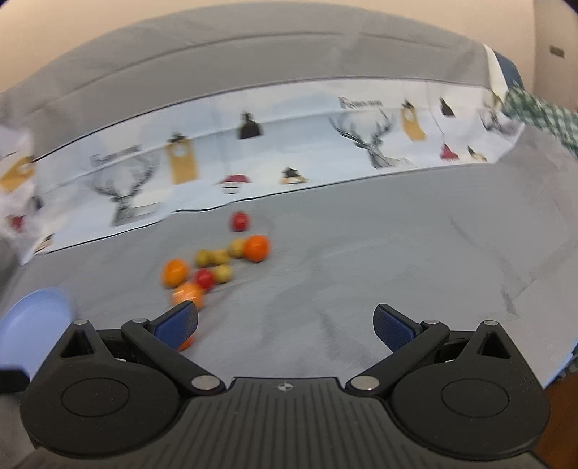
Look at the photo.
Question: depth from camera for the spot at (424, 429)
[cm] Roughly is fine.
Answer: 4 cm.

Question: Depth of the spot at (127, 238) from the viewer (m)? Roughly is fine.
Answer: 0.44 m.

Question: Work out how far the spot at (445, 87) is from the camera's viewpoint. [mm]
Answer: 643 mm.

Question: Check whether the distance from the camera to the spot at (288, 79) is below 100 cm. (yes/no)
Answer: Yes.

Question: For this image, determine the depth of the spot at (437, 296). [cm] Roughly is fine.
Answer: 31 cm.

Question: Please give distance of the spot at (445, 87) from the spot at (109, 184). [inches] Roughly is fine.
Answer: 39 in.

